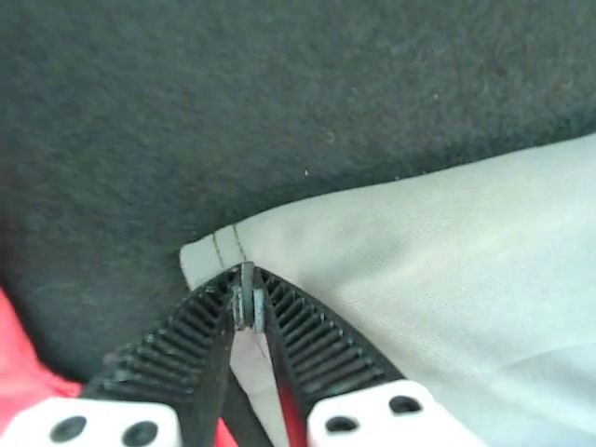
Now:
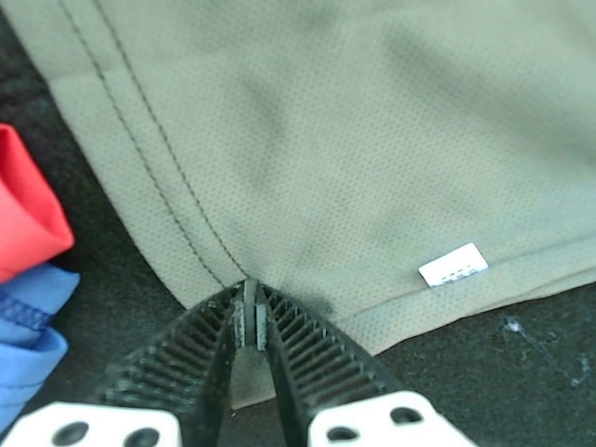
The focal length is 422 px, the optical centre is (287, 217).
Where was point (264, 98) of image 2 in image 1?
hidden
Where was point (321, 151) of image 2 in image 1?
hidden
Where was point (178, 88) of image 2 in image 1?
hidden
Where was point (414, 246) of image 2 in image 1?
out of view
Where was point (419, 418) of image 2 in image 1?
on the gripper
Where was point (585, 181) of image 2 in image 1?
out of view
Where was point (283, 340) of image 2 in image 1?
on the gripper
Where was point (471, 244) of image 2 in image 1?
out of view
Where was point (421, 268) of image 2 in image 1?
out of view
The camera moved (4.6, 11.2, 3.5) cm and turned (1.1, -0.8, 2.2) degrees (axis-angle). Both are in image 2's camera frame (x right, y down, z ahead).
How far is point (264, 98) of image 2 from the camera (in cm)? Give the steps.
Same point in image 1: hidden, so can't triangulate
Depth by eye ≈ 13.7 cm
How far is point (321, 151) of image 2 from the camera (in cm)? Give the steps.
Same point in image 1: hidden, so can't triangulate
Depth by eye ≈ 14.1 cm
